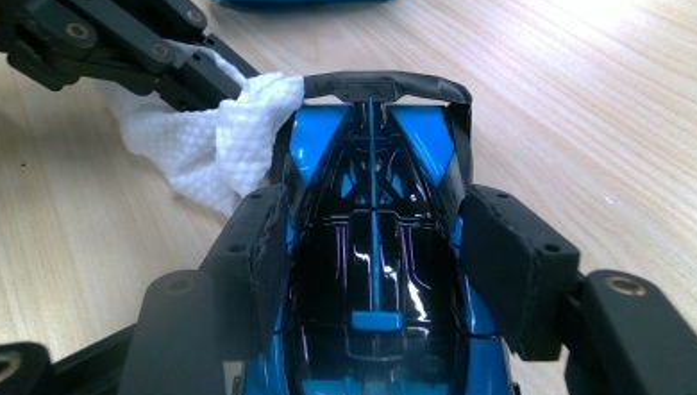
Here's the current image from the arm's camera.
**Camera-to-spot at (x=143, y=170) range?
[A] 25.2 centimetres
[B] 15.8 centimetres**
B

**Of the spot at (x=472, y=193) and the spot at (x=406, y=111), which sits deeper in the scene?
[A] the spot at (x=406, y=111)
[B] the spot at (x=472, y=193)**
A

**Estimate how far from the lens the spot at (x=222, y=50) is.
[A] 23.0 centimetres
[B] 13.7 centimetres
[C] 8.2 centimetres**
B

**camera to the spot at (x=170, y=270) distance pls
[A] 2.8 centimetres
[B] 4.7 centimetres
[C] 13.3 centimetres
[D] 7.9 centimetres**
C

**How much distance separates the camera from the spot at (x=494, y=136)?
[A] 8.9 centimetres
[B] 16.3 centimetres**
B

**How far back from the lens is the spot at (x=601, y=131)?
[A] 8.7 centimetres
[B] 16.4 centimetres**
B

**Could you work out the distance between the spot at (x=601, y=131) and the spot at (x=472, y=193)?
[A] 11.2 centimetres
[B] 1.3 centimetres
[C] 5.5 centimetres
[D] 2.6 centimetres**
A

